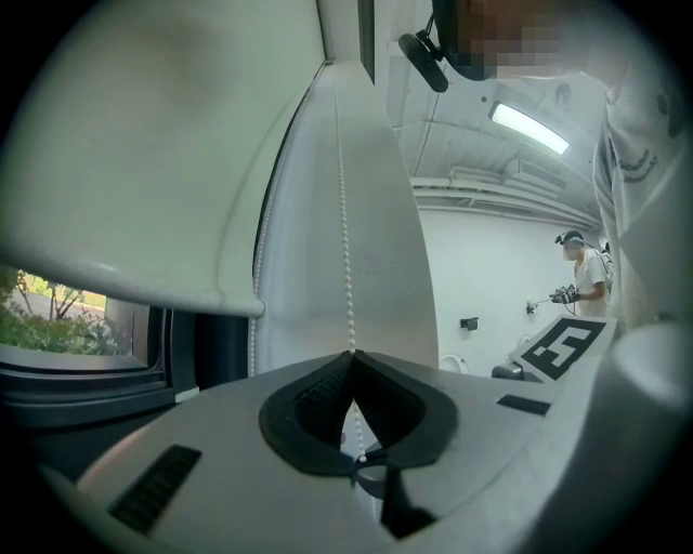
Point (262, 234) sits 21.5 cm from the camera.
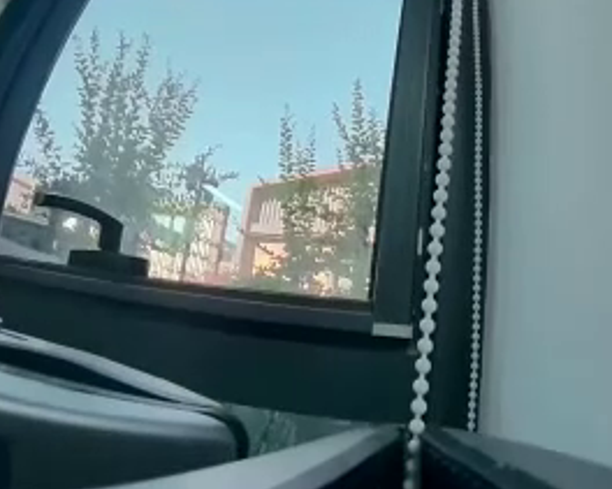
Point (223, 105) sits 40.9 cm from the camera.
